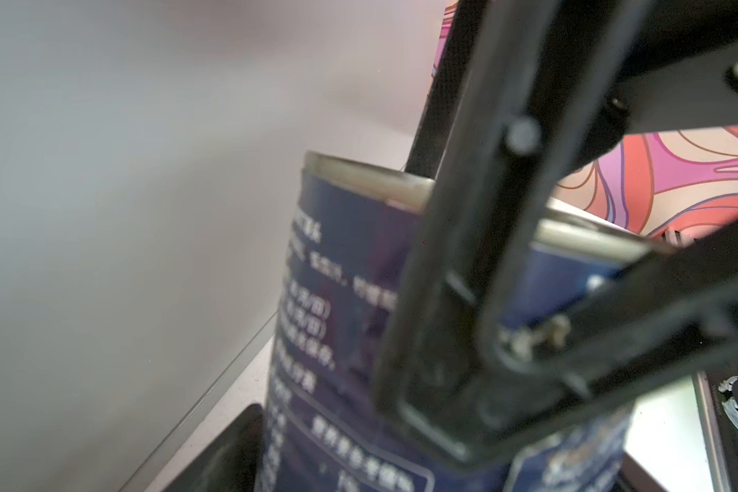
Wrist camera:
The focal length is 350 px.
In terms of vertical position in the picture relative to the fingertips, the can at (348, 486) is further down.
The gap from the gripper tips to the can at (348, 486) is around 2 inches.
